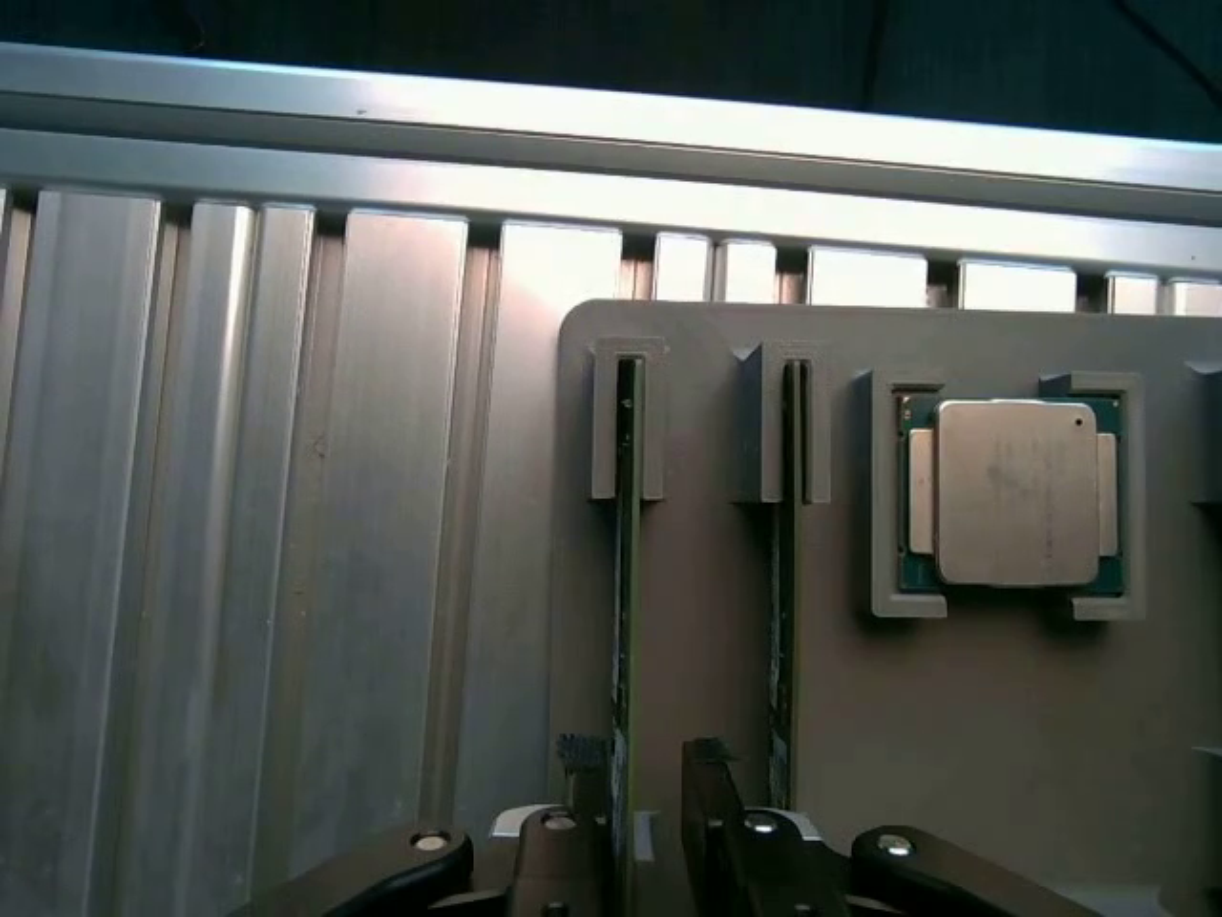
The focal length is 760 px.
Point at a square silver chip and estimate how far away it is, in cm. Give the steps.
Location: (1016, 516)
Opposite edges: (1015, 585), (1019, 402)
Size in pixels = √((1019 − 1015)² + (585 − 402)²) = 183 px
Physical size ≈ 4.2 cm
Distance from the camera = focal length × physical size / size in pixels = 760 × 4.2 / 183 = 17.4 cm
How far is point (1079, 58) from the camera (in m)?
1.104
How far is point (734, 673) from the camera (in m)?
0.181
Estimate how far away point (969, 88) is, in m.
1.090
